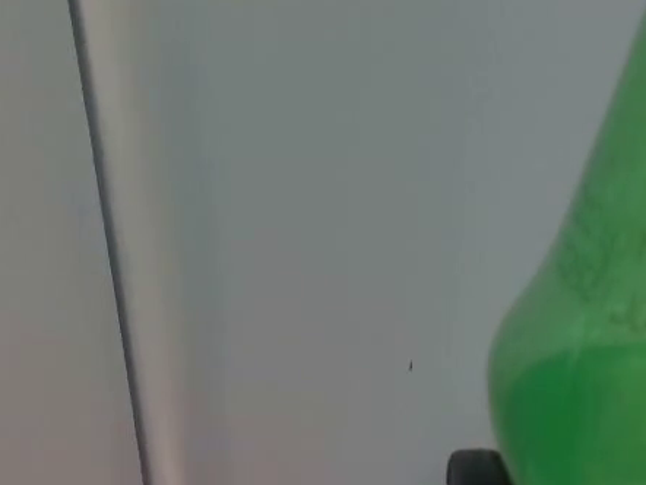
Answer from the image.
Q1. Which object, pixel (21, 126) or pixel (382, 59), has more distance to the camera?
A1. Pixel (382, 59).

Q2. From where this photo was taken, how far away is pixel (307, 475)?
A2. Roughly 0.329m.

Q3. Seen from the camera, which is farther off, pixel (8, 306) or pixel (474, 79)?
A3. Pixel (474, 79).

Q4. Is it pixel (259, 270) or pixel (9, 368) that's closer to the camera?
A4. Pixel (9, 368).

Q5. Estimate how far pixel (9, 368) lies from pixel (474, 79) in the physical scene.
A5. Roughly 0.185m.

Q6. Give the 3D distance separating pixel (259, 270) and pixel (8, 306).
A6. Roughly 0.080m.

